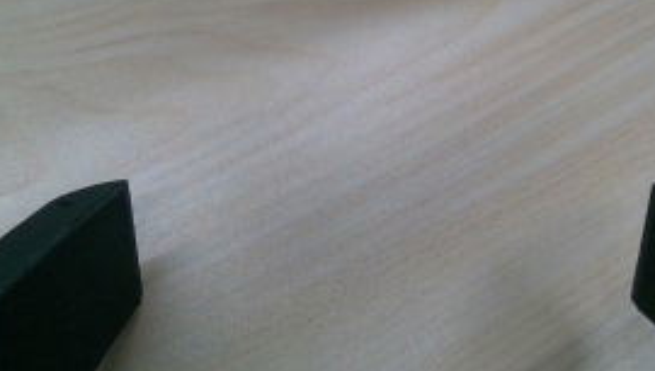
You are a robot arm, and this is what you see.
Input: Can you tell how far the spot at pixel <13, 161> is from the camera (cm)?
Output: roughly 15.4cm
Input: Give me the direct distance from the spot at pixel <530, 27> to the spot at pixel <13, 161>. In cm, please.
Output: roughly 19.7cm
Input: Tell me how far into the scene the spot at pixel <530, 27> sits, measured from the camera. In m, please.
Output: roughly 0.217m
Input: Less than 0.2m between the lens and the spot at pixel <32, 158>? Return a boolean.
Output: true
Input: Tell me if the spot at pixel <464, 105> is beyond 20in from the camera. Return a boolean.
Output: false
